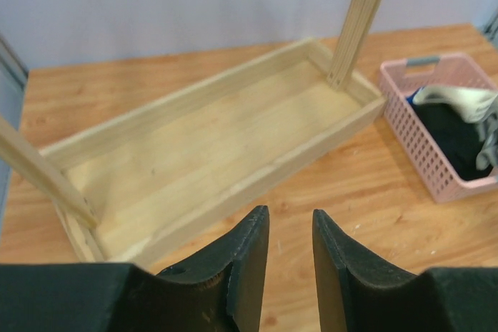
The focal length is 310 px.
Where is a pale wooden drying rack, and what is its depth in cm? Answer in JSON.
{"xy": [143, 178], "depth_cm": 50.5}
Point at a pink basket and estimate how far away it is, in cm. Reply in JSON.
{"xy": [456, 71], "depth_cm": 66.4}
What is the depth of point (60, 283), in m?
0.033
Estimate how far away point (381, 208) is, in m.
0.523
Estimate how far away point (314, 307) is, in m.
0.429
